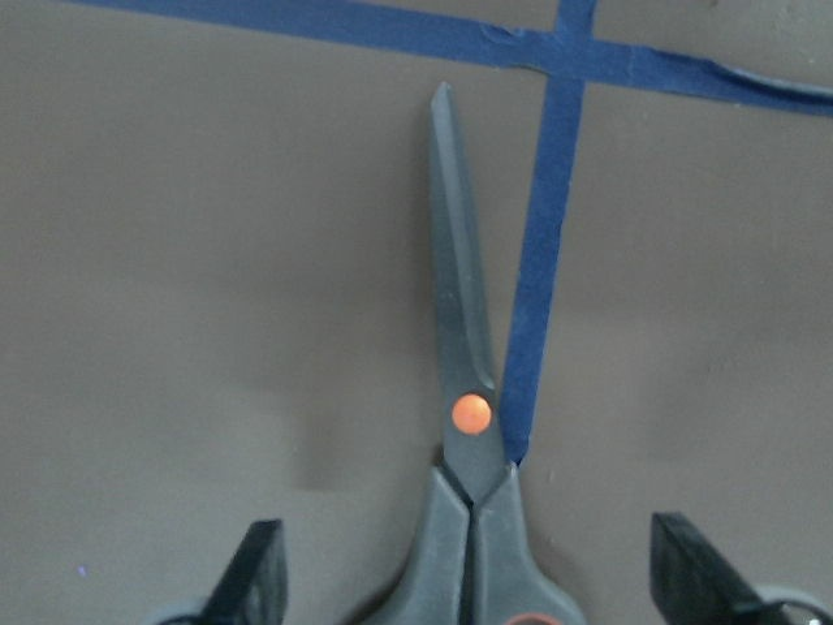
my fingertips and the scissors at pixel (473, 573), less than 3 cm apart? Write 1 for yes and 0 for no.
1
